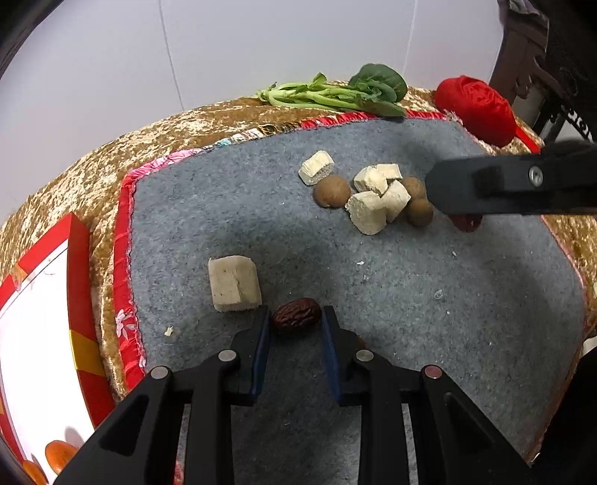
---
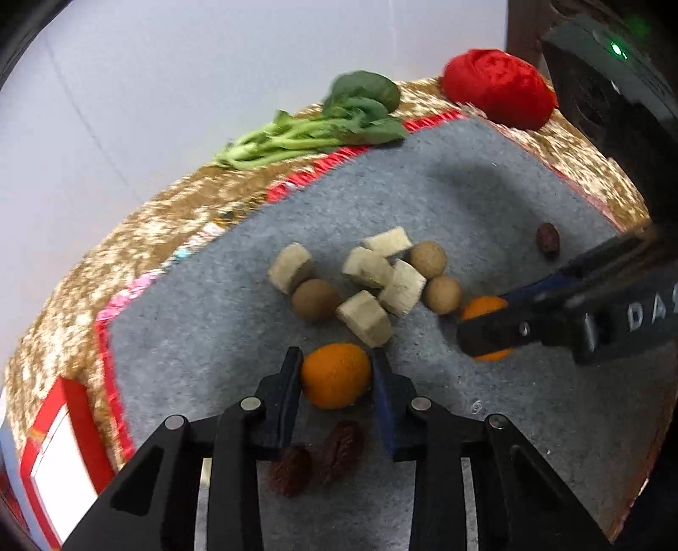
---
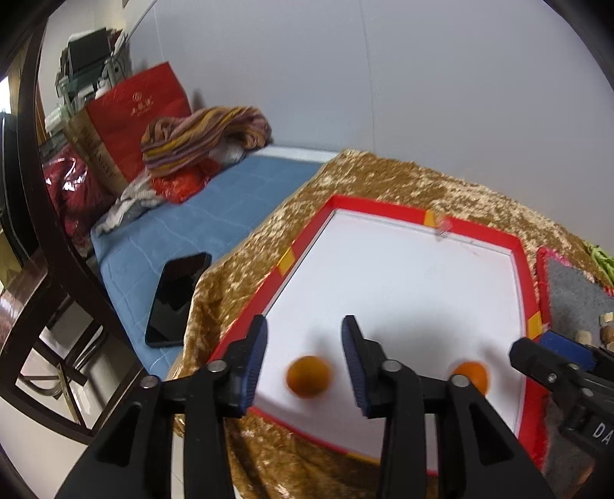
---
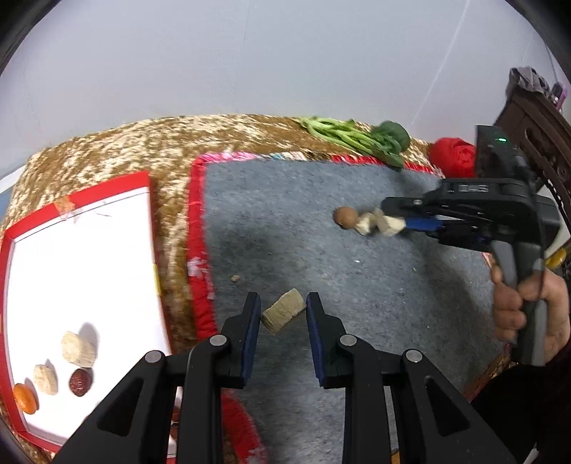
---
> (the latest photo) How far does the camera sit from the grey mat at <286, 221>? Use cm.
approximately 21.7 centimeters
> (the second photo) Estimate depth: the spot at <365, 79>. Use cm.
approximately 17.9 centimeters
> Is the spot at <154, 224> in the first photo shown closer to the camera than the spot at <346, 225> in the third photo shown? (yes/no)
yes
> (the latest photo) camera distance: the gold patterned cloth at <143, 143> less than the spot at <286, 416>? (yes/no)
no
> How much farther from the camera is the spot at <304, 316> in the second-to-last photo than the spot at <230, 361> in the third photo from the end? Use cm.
8.0 centimeters
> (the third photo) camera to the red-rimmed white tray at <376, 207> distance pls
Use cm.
approximately 28.6 centimeters
